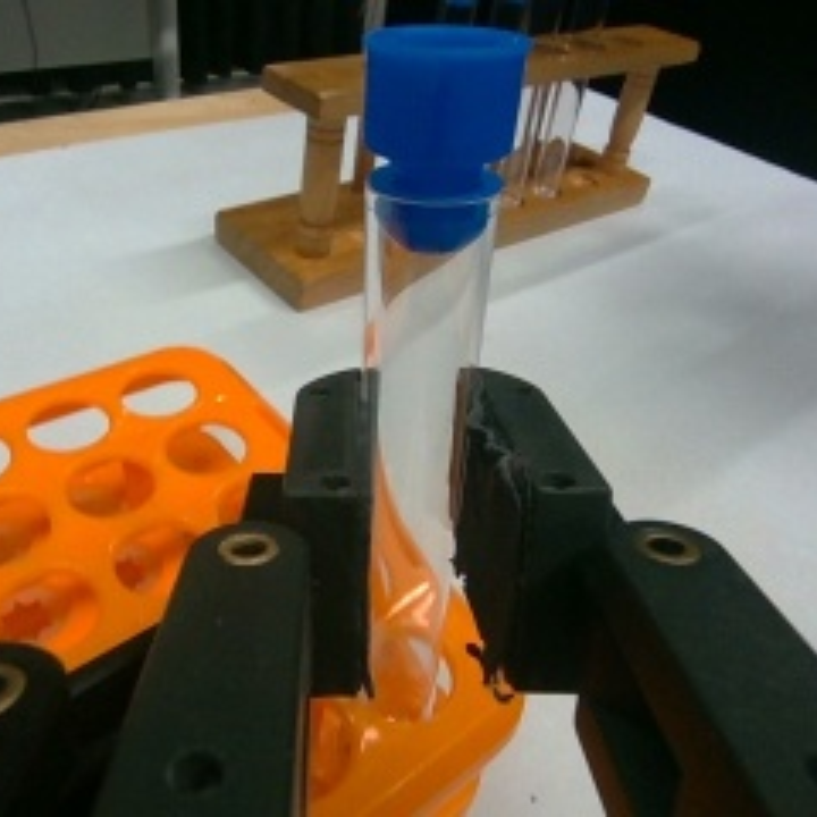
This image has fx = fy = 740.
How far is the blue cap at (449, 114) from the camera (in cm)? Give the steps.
Physical span ~ 1.2 cm
Edges: (365, 114), (515, 114)
Span in the image = 515 - 365 = 150 px
Distance = focal length * physical span / span in the image = 740 * 1.2 / 150 = 5.9 cm
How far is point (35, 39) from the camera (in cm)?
156.3
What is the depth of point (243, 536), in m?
0.074
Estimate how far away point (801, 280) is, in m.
0.370
